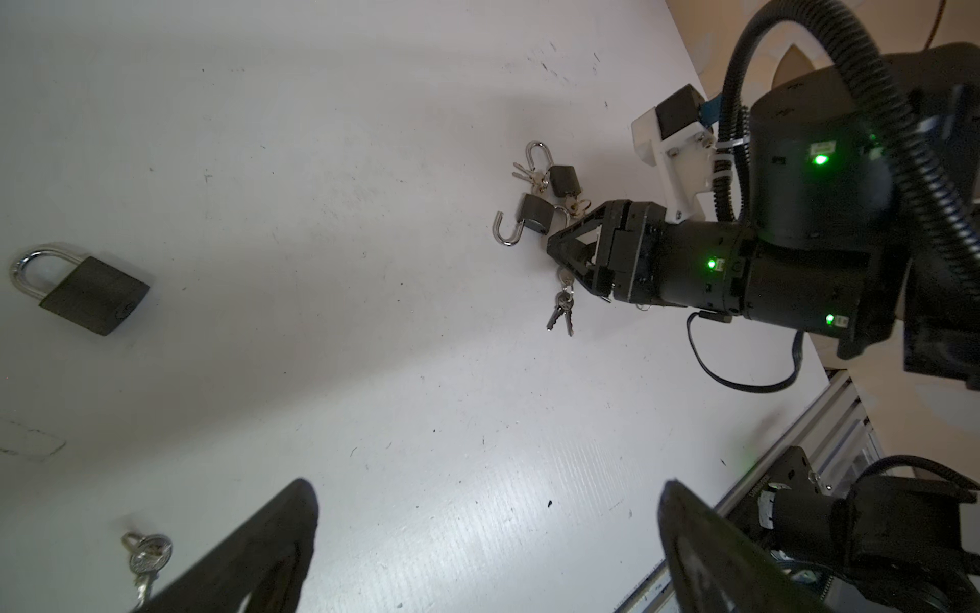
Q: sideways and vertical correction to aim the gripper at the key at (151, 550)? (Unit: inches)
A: Left by 6.9 inches, down by 3.9 inches
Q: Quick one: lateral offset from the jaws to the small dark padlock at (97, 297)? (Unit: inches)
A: Left by 8.2 inches
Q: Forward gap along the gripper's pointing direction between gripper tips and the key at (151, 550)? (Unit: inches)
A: 1.9 inches
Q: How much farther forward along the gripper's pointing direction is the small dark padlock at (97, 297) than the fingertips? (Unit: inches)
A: 4.2 inches
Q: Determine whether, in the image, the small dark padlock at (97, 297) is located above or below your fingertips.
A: Above
